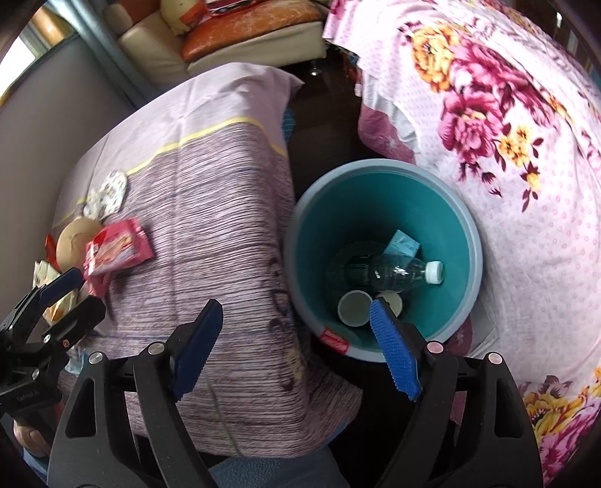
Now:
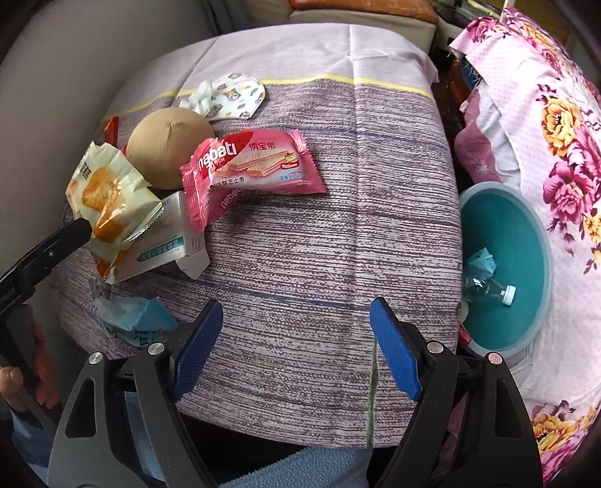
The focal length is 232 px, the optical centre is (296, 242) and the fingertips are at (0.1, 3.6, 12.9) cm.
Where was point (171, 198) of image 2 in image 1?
[84, 286]
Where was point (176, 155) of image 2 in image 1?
[79, 258]
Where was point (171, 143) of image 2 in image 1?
[74, 251]
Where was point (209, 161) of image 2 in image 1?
[87, 259]
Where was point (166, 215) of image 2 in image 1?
[84, 298]
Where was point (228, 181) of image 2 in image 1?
[95, 271]
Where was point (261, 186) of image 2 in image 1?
[113, 267]
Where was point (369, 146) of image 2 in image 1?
[181, 204]
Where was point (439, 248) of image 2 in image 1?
[237, 273]
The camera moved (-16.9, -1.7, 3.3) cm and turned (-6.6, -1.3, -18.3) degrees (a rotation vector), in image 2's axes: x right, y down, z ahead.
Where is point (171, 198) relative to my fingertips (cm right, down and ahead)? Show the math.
In image 1: (84, 286)
Lens distortion: too large to triangulate
Depth ≈ 18.0 cm
Right of the camera ≈ -11.0 cm
Down from the camera ≈ -3.8 cm
From the fingertips = (right, down, depth) - fingertips = (-11.0, -3.8, 18.0) - (0.1, 3.6, 12.9) = (-11.1, -7.4, 5.1) cm
Would the fingertips close on that exact spot? no
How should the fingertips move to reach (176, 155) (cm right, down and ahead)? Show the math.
In image 1: (79, 258)
Lens distortion: too large to triangulate
Depth ≈ 17.2 cm
Right of the camera ≈ -10.4 cm
Down from the camera ≈ -7.5 cm
From the fingertips = (right, down, depth) - fingertips = (-10.4, -7.5, 17.2) - (0.1, 3.6, 12.9) = (-10.5, -11.1, 4.3) cm
Would the fingertips close on that exact spot? no
